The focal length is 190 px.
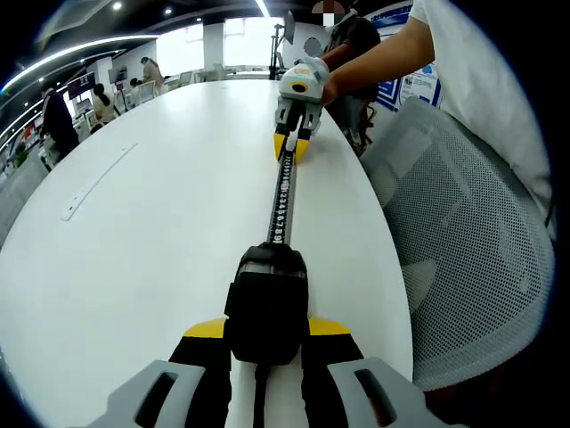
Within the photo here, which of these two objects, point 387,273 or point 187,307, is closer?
point 187,307

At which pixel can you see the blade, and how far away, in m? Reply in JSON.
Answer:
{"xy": [280, 193], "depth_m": 0.265}

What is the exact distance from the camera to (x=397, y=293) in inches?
7.13

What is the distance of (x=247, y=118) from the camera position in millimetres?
499

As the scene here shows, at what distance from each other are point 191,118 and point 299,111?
1.292 feet

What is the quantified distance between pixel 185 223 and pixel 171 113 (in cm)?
63.4

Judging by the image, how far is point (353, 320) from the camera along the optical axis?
0.533 ft

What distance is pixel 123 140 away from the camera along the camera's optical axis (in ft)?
1.382

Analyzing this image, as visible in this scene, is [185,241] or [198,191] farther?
[198,191]

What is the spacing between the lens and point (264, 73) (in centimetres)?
248.7

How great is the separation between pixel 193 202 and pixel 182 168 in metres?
0.108

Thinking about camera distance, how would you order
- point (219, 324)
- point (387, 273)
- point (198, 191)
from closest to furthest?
point (219, 324) → point (387, 273) → point (198, 191)

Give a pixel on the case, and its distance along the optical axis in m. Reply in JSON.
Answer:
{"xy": [266, 301], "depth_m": 0.088}

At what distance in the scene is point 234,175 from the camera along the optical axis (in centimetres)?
29.7

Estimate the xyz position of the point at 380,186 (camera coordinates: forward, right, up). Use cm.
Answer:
(31.3, 20.0, 7.5)

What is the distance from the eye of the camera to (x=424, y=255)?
7.65 inches

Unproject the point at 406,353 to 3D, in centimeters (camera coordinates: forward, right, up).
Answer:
(13.3, 14.4, -13.9)

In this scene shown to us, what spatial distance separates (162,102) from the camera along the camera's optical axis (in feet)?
2.565

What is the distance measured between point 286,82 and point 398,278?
1.129ft

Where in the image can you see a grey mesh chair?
[463, 250]
